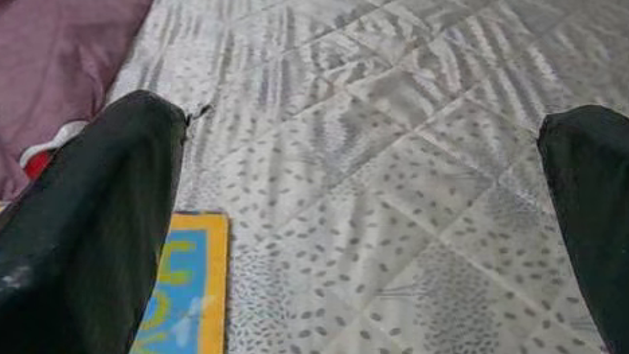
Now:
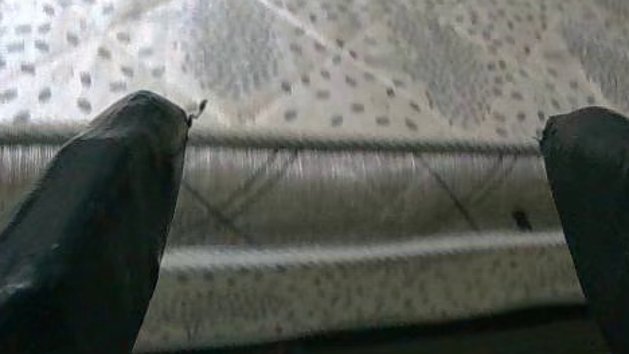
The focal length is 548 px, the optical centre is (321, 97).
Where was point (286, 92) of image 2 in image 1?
out of view
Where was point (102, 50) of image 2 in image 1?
[363, 332]
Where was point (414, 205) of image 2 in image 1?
out of view
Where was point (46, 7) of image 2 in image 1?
[316, 290]
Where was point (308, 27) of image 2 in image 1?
[517, 290]
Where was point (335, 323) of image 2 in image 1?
out of view
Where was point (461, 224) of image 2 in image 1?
out of view
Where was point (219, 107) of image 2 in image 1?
out of view
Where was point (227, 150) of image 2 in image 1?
out of view
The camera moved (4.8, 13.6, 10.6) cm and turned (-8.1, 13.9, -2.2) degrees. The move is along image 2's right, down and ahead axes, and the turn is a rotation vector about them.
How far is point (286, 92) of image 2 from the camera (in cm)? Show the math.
Same point in image 1: out of view, so can't triangulate
Depth by eye ~ 31.6 cm
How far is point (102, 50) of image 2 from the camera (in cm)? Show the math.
Same point in image 1: (363, 332)
Lens distortion: small
With the camera's turn undone = (363, 332) rotated by (8.1, -13.9, 2.2) degrees = (223, 246)
Parallax in y = 246 - 50 = 196 px
Pixels from centre = 246 - 97 = 149 px
Depth = (focal length * move down - pixels from centre * move ahead) / parallax = (548 * 13.6 - 149 * 10.6) / 196 = (7452.8 - 1579.4) / 196 = 5873.4 / 196 = 30.0 cm
